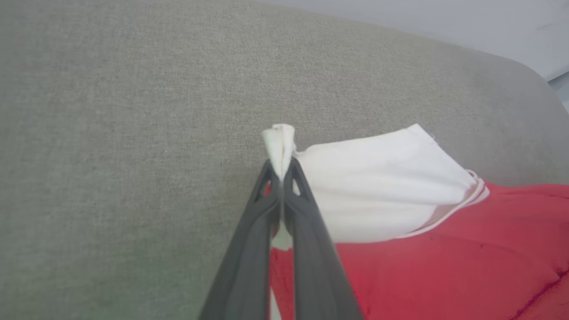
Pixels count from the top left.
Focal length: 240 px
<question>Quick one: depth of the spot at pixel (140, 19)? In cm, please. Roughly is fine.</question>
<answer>21 centimetres</answer>
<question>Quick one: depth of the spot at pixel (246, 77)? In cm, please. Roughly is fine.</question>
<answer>22 centimetres</answer>
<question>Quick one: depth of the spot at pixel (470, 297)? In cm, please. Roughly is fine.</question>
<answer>21 centimetres</answer>
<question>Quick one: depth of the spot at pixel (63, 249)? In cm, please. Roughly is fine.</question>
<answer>14 centimetres</answer>
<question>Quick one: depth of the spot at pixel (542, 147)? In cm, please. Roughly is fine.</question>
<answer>34 centimetres</answer>
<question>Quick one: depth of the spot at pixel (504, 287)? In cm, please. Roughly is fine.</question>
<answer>23 centimetres</answer>
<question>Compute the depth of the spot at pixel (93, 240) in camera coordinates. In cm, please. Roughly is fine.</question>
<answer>14 centimetres</answer>
